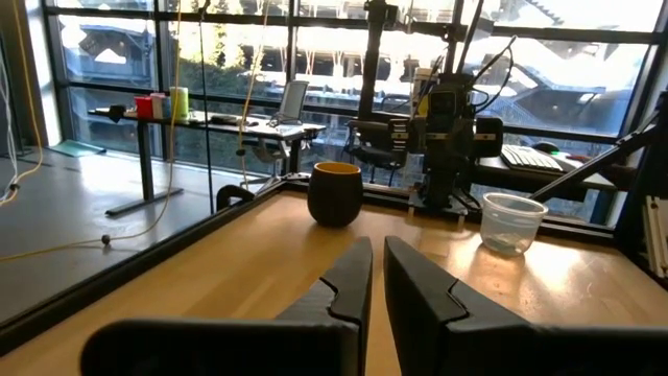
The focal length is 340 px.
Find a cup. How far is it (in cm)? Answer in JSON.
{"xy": [335, 186], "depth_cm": 59.4}
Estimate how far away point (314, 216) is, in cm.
62.7
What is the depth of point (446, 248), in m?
0.594
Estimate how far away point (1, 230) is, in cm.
224.4
